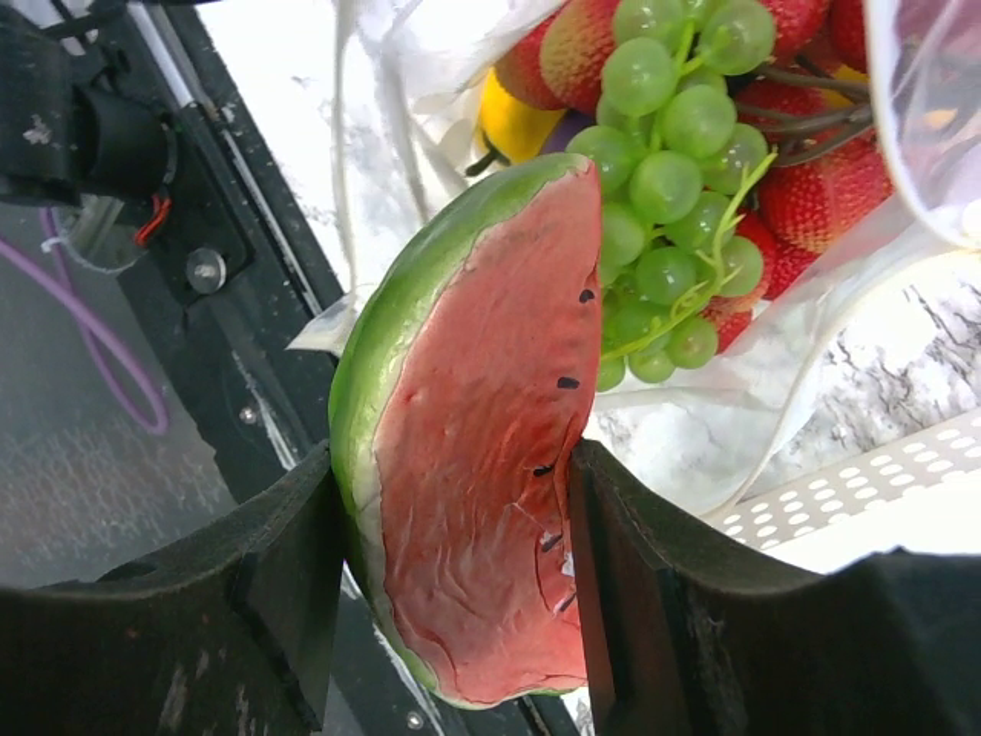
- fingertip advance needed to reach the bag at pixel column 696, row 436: 0.104 metres.
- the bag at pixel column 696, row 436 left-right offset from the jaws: 0.117 metres to the right.
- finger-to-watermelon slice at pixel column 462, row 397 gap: 0.042 metres.
